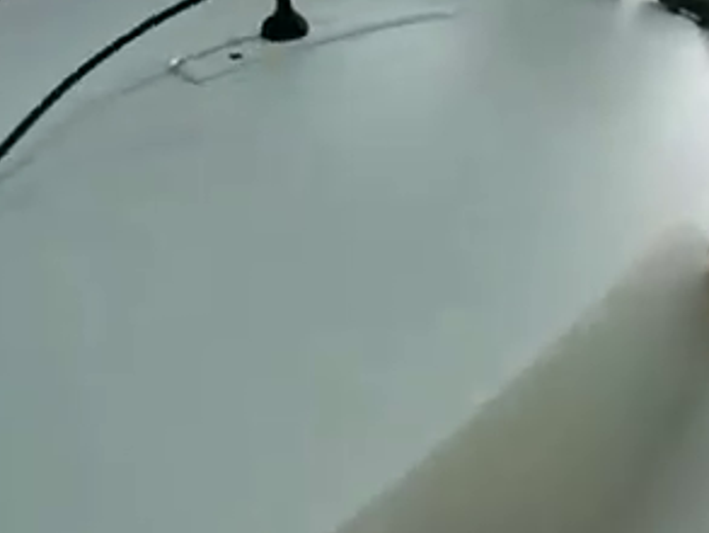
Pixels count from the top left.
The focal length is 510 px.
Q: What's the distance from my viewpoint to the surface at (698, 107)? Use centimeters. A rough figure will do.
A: Approximately 39 centimeters.
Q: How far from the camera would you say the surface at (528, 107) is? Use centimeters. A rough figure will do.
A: 33 centimeters from the camera.
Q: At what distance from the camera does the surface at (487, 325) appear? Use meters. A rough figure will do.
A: About 0.21 meters.
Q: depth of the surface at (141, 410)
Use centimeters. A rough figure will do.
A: 18 centimeters from the camera.
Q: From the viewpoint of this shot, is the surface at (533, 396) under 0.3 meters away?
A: yes
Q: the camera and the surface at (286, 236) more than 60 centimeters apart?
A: no
